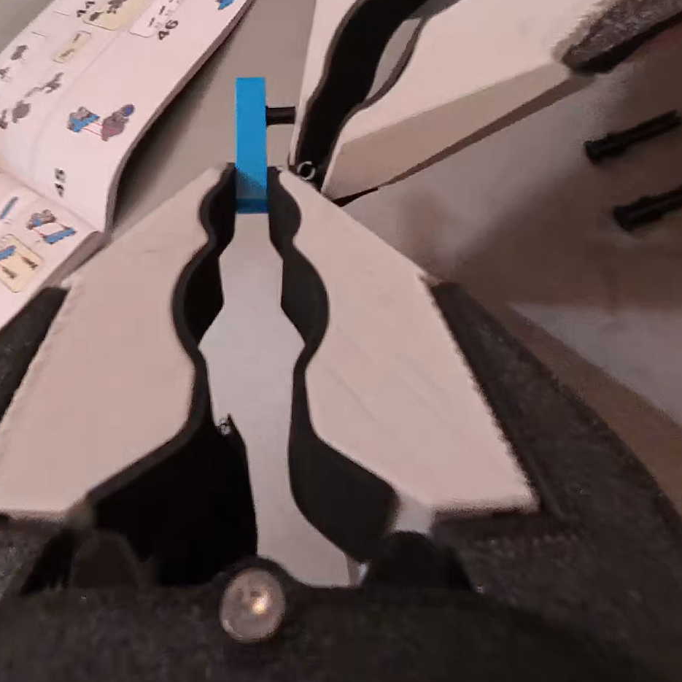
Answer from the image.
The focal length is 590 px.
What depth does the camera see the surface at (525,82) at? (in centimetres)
9.2cm
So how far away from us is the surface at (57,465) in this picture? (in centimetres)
6.7cm
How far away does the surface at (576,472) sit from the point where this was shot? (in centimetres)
7.6cm
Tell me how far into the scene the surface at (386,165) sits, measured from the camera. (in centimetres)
11.9cm
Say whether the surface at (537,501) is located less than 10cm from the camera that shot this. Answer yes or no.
yes
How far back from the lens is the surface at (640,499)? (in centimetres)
7.4cm
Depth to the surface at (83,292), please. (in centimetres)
8.8cm
